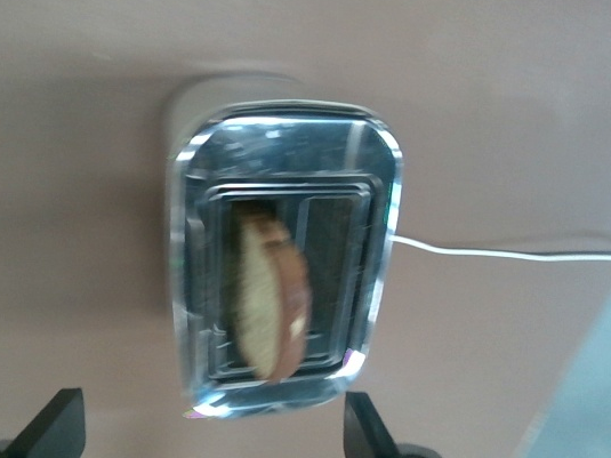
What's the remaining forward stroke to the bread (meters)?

Roughly 0.106 metres.

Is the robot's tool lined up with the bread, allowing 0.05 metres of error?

Yes.

